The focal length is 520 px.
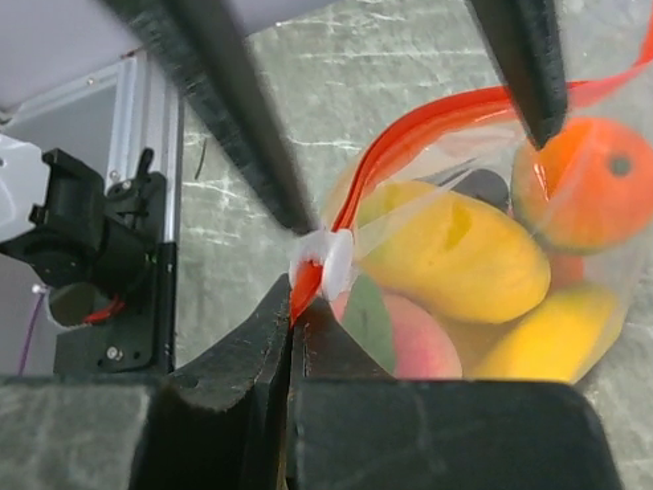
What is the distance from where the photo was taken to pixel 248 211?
0.485 metres

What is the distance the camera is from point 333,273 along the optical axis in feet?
0.391

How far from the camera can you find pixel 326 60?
521mm

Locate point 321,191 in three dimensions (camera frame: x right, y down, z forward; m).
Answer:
(-0.005, -0.048, 0.464)

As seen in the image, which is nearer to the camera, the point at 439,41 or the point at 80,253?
the point at 80,253

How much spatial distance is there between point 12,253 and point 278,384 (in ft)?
1.241

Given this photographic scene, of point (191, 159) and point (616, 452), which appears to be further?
point (191, 159)

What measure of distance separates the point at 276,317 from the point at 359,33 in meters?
0.473

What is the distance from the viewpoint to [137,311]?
18.59 inches

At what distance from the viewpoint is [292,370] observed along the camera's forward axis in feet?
0.281

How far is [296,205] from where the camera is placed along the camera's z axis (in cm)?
9.4

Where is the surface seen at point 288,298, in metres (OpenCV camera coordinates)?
(-0.009, 0.012, 0.120)

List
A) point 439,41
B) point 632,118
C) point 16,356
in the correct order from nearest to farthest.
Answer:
point 632,118 → point 439,41 → point 16,356

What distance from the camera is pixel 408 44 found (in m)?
0.491

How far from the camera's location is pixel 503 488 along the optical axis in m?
0.031

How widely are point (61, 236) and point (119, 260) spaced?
0.078m

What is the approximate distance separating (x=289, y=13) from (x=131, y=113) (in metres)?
0.218

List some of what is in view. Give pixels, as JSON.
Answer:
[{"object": "orange-red zip strip", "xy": [440, 119]}]
